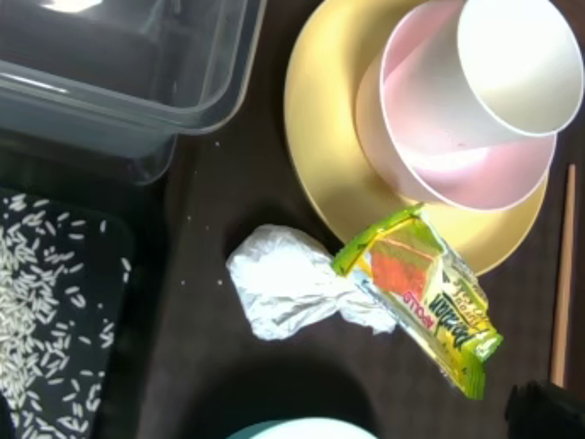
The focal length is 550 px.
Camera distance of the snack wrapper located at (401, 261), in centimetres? 27.9
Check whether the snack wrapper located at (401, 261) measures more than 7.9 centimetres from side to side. No
